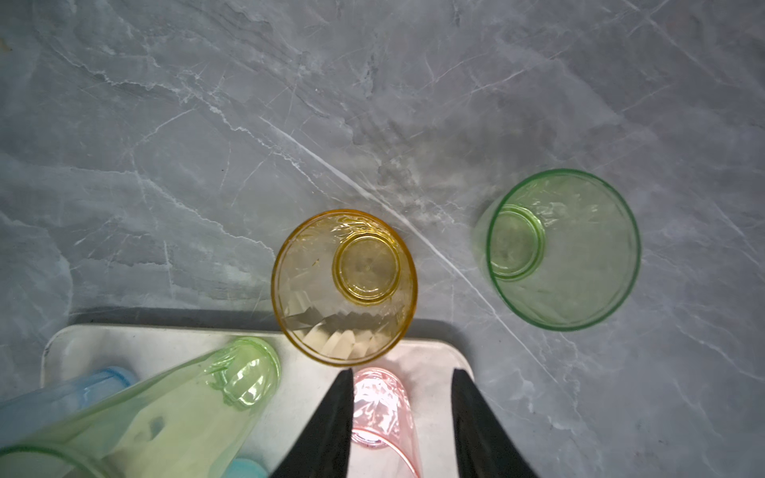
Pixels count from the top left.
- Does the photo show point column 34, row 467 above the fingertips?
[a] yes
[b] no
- b
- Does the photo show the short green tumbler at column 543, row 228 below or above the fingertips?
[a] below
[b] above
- b
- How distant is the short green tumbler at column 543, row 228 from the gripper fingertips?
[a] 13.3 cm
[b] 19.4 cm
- b
